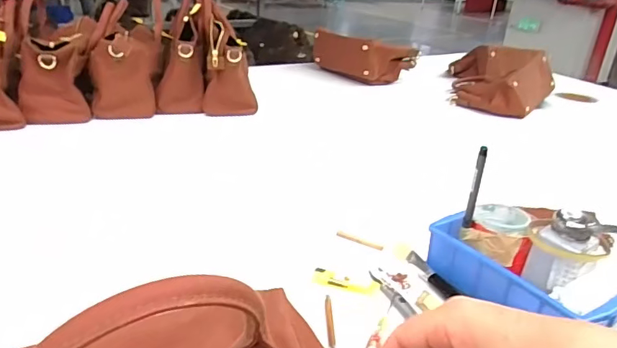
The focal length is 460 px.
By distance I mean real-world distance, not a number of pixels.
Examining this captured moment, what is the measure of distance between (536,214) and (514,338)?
1.304 ft

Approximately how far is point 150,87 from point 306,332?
30.04 inches

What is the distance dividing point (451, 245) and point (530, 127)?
76.3 cm

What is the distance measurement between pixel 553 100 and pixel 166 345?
4.188ft

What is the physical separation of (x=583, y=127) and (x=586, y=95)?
15.4 centimetres

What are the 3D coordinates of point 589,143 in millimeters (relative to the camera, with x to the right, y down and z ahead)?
(653, -70, 1069)

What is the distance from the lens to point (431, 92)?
4.348ft

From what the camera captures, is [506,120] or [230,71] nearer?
[230,71]

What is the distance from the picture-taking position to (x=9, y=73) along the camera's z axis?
35.44 inches

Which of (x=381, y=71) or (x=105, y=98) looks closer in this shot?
(x=105, y=98)

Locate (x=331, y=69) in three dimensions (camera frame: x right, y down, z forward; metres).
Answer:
(0.070, -0.321, 1.422)

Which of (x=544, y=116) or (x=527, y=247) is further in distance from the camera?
(x=544, y=116)

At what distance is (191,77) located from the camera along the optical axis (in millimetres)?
987

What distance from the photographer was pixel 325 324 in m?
0.482

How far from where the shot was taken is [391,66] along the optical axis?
4.375 feet

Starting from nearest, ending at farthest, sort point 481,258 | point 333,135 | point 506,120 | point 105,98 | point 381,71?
point 481,258, point 105,98, point 333,135, point 506,120, point 381,71

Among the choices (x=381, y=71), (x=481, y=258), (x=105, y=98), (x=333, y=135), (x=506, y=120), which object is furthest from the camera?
(x=381, y=71)

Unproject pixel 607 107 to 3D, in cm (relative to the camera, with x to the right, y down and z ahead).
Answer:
(78.4, -17.3, 120.9)

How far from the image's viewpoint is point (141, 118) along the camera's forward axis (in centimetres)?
99.5

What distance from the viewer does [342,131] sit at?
1066mm

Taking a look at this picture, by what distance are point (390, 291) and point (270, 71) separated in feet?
3.325

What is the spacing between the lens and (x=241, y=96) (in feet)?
3.342

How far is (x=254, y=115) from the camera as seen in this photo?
1.050m
